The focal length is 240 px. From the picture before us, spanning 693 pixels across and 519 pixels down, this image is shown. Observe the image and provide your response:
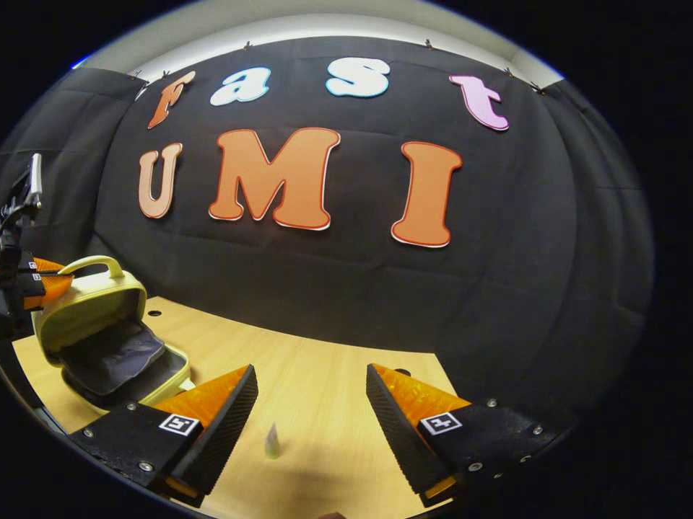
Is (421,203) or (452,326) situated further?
(452,326)

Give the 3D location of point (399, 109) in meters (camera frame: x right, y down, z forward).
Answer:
(0.169, -0.474, 0.509)

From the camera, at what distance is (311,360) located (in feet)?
1.87

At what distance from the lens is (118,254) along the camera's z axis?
0.66 meters

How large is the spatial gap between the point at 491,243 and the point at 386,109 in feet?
1.66

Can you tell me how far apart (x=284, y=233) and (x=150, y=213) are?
21.54 inches

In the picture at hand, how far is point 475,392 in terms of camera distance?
67.0 centimetres

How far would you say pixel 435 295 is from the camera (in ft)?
2.01

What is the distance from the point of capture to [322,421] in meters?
0.35

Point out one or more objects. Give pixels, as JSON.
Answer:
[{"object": "lid", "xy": [86, 310]}, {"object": "suitcase", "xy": [148, 378]}, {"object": "small tube", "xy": [272, 441]}]

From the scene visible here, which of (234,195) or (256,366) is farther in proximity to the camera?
(234,195)

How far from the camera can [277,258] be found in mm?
617

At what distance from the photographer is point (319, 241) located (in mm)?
596

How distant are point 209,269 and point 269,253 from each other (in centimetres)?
22.9

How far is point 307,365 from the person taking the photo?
21.55 inches

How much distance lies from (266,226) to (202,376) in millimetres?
470

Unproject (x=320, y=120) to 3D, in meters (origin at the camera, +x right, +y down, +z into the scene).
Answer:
(-0.055, -0.433, 0.529)

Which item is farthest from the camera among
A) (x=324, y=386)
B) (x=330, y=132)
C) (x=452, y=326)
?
(x=452, y=326)
